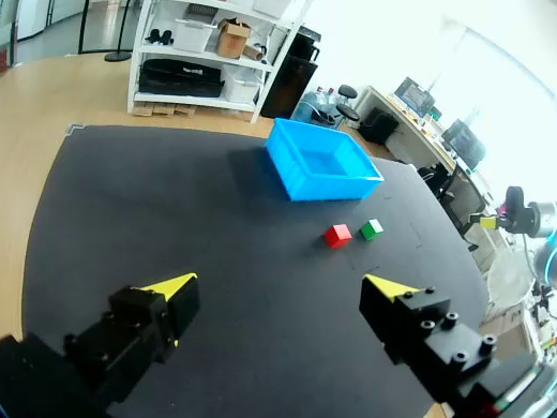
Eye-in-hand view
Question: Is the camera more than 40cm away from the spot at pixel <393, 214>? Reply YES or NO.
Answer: YES

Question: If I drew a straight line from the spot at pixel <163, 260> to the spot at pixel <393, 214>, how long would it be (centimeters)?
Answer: That's roughly 52.8cm.

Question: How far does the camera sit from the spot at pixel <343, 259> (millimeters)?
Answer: The depth is 366mm.

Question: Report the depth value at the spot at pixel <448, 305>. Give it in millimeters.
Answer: Around 58mm.

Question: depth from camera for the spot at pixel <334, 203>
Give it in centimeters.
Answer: Somewhere near 45.6cm.

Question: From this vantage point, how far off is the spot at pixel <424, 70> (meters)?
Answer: Close to 2.365m.

